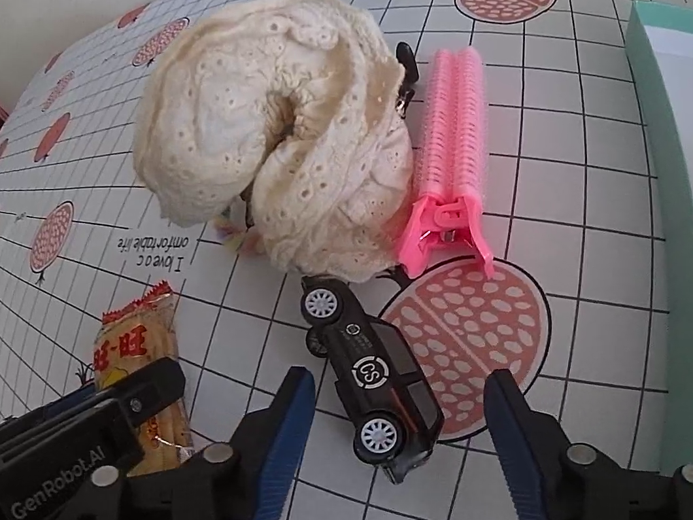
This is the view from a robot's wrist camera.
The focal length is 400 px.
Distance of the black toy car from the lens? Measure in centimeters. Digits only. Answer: 10.9
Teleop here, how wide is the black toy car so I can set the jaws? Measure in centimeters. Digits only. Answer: 2.6
